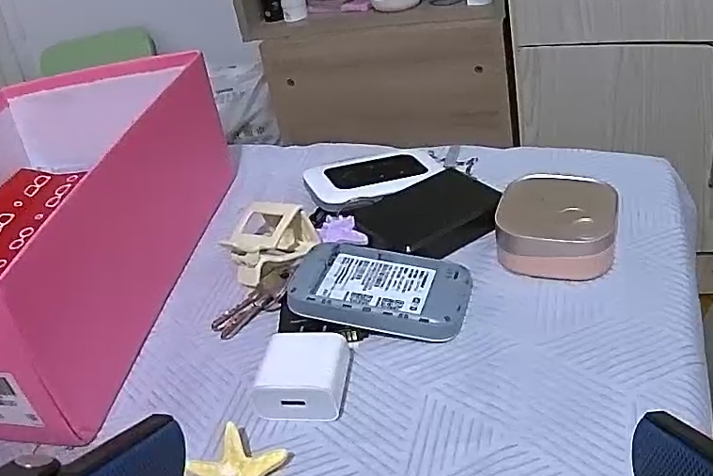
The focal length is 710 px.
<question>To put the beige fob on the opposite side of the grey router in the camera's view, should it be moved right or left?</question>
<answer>right</answer>
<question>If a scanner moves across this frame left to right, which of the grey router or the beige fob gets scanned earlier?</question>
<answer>the beige fob</answer>
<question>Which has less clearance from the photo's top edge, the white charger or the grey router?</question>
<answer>the grey router</answer>
